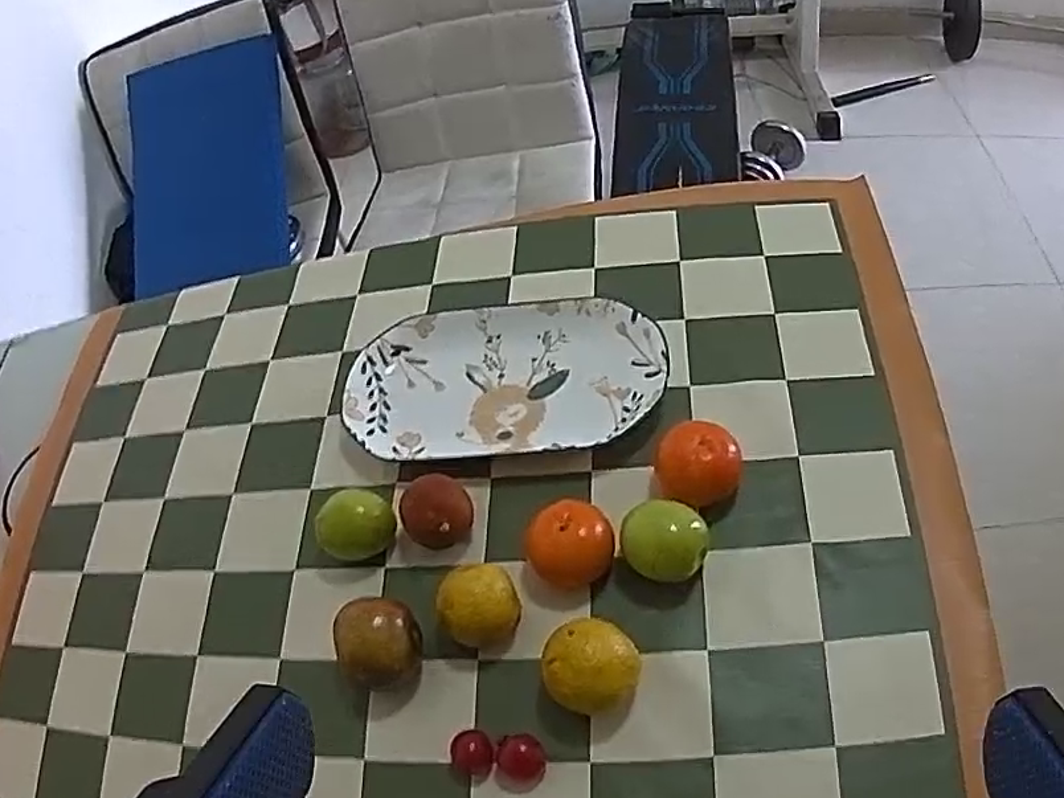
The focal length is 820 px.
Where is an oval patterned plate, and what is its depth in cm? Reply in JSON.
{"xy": [506, 383], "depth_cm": 68.1}
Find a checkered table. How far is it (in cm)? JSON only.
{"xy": [784, 753], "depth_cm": 50.1}
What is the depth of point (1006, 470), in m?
1.425
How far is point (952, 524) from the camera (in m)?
0.579
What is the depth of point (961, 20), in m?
2.121
